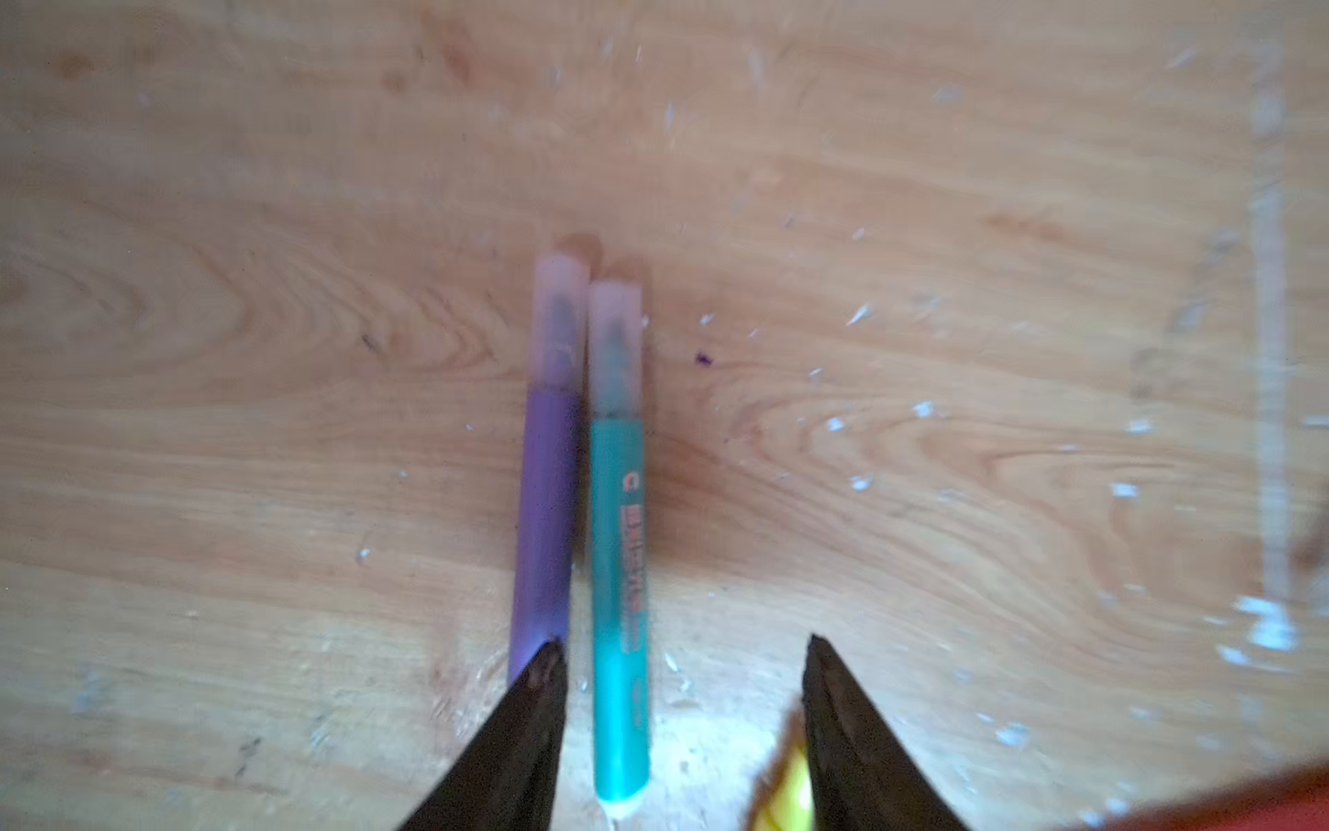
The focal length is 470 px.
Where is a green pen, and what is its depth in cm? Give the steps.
Location: (616, 298)
Opposite edges: (592, 550), (644, 549)
Apparent span = √((644 − 592)² + (550 − 549)²) = 52 px
True span ≈ 1.4 cm
Depth = focal length × true span ÷ apparent span = 470 × 1.4 ÷ 52 = 12.7 cm
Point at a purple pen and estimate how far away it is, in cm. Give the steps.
Location: (547, 521)
Opposite edges: (522, 467), (577, 470)
Apparent span = √((577 − 522)² + (470 − 467)²) = 55 px
True span ≈ 1.5 cm
Depth = focal length × true span ÷ apparent span = 470 × 1.5 ÷ 55 = 12.8 cm
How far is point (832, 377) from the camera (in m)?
0.14
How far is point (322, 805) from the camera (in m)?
0.14
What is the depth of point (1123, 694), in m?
0.14
